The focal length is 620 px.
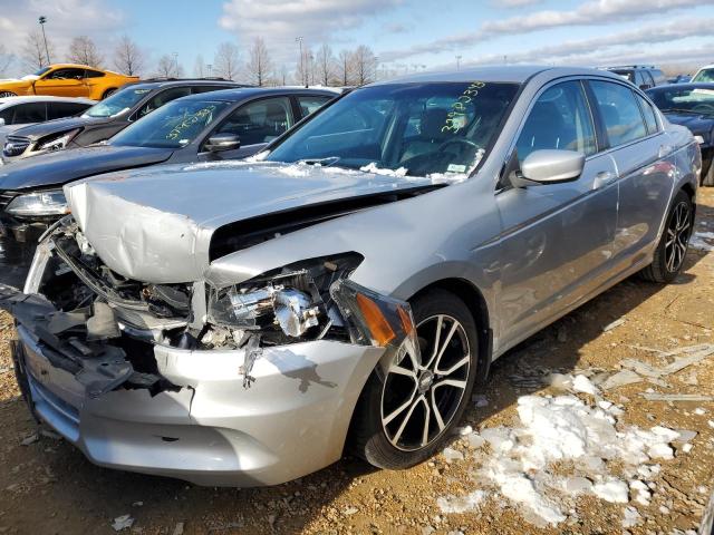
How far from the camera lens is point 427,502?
2516mm

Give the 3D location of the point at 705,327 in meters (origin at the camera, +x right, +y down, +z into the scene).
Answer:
(2.40, 0.41, 4.27)

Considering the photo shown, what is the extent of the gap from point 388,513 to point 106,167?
3.95 m

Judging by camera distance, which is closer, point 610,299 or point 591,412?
point 591,412

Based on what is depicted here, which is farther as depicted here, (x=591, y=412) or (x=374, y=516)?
(x=591, y=412)

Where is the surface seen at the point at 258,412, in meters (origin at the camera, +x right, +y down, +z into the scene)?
(-0.33, 0.49, 2.09)

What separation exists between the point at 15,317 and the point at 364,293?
1.47m

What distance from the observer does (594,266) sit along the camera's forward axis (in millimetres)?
3734

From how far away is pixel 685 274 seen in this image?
543cm

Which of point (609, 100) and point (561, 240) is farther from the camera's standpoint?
point (609, 100)

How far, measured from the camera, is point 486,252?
110 inches

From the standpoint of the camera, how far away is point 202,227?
222 centimetres

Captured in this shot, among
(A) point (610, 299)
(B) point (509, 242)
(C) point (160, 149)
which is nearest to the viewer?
(B) point (509, 242)

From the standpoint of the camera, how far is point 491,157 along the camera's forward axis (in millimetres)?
3020

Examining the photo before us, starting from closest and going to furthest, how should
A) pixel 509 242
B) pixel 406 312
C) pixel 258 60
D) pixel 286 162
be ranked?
1. pixel 406 312
2. pixel 509 242
3. pixel 286 162
4. pixel 258 60

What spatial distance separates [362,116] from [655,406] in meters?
2.30

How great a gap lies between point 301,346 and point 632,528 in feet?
4.75

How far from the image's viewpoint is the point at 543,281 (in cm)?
325

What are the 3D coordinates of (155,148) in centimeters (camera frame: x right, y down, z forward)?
(-187, -110, 576)

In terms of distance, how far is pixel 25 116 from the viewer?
12.5m

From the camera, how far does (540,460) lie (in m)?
2.75

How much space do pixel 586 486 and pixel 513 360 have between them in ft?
4.03

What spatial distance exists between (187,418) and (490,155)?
73.1 inches
